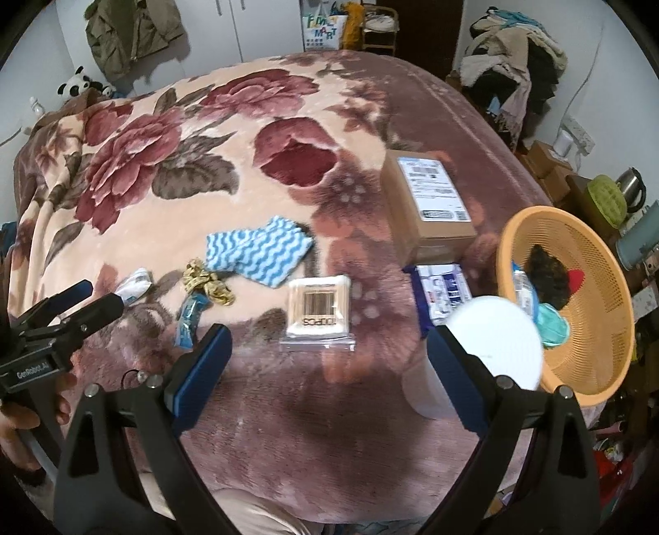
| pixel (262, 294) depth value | 32 centimetres |
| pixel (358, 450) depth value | 22 centimetres |
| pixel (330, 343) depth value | 28 centimetres |
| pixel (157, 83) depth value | 104 centimetres |
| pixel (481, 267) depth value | 33 centimetres |
